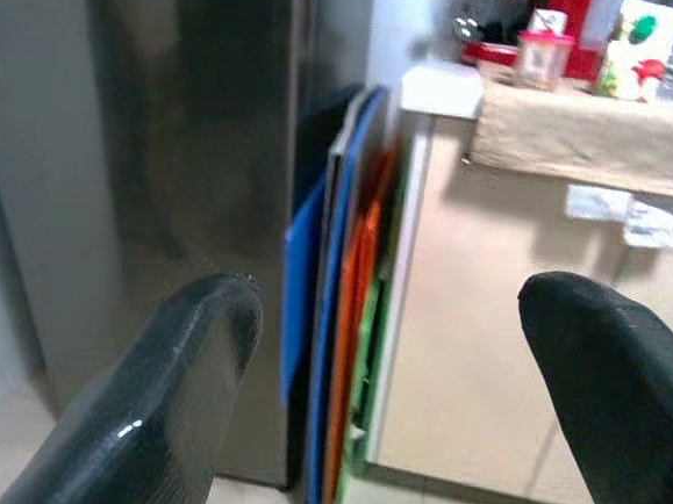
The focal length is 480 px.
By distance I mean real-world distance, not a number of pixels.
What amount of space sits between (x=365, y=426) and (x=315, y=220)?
1.429ft

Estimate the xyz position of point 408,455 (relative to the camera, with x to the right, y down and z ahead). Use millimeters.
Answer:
(130, 366, 846)

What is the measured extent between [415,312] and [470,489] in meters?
0.475

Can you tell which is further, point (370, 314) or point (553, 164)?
point (370, 314)

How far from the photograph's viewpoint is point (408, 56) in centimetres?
103.1

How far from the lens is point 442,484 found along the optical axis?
3.114 ft

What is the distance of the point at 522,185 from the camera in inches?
23.10

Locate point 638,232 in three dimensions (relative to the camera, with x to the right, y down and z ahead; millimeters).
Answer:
(368, -23, 558)

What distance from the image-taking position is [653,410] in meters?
0.061

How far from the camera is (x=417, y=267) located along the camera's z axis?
672 mm

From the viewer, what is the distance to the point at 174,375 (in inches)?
2.51

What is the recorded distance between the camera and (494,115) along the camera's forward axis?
536mm

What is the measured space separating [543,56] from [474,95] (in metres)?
0.105

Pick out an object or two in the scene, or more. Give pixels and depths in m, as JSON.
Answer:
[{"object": "coloured boards", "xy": [344, 315], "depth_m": 0.630}]

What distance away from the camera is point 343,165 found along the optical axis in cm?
52.8

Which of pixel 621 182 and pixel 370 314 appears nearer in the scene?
pixel 621 182

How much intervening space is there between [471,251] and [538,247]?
87 millimetres

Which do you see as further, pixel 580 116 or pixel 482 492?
pixel 482 492
